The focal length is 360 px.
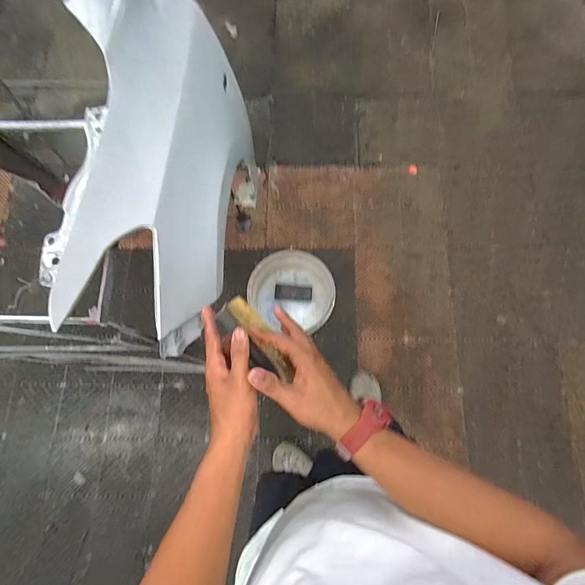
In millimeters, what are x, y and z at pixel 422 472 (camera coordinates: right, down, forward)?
(138, 192, 379)

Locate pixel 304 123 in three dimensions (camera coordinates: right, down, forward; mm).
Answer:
(58, -843, 1773)

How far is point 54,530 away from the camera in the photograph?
1.30m

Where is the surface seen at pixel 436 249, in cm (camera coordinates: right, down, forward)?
(63.2, -19.1, 156.4)

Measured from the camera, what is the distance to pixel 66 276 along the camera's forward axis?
52.0 cm

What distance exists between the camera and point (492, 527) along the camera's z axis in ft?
1.09

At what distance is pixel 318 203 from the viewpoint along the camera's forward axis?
1.64 meters

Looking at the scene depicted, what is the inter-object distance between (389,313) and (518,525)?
1.18m

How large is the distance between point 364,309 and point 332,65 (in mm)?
1304

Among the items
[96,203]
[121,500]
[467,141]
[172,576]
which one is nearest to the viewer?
[172,576]

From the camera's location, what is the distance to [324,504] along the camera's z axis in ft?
1.51

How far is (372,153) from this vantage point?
1.68 meters

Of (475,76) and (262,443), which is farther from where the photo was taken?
(475,76)

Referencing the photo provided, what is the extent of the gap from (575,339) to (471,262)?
0.53 meters

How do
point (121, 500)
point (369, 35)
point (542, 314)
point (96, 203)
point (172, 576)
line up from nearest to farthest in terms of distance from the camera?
point (172, 576) < point (96, 203) < point (121, 500) < point (542, 314) < point (369, 35)

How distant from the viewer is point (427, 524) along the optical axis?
1.212 ft

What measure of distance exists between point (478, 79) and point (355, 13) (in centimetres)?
75.4

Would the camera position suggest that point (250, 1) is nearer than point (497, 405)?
No

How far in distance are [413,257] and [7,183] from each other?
1919 millimetres

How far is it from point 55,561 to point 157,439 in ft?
1.69

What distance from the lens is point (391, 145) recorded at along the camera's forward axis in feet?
5.51

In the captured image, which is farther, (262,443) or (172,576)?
(262,443)

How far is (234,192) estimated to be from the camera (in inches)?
55.28
